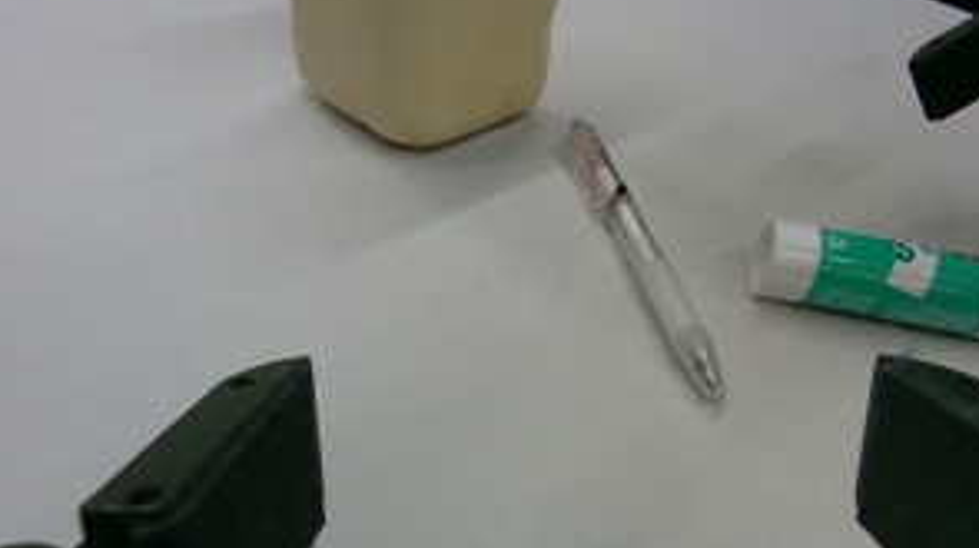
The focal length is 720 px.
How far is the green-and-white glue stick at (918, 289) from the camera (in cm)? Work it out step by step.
True size ≈ 2.3 cm
Endpoints: (912, 322), (926, 247)
Size in pixels = √((926 - 912)² + (322 - 247)²) = 76 px
Depth = focal length · true size / size in pixels = 720 · 2.3 / 76 = 21.8 cm
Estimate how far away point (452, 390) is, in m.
0.19
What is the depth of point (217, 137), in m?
0.27
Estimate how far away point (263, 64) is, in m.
0.31
